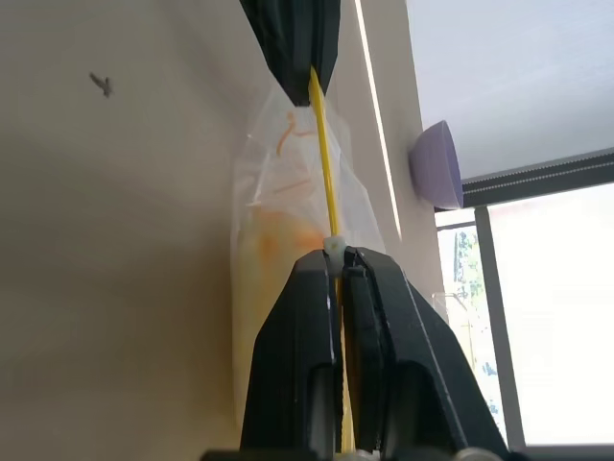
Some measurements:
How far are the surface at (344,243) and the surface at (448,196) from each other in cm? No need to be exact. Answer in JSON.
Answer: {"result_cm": 47}
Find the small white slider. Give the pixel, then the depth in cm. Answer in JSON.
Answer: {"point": [332, 246], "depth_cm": 10}
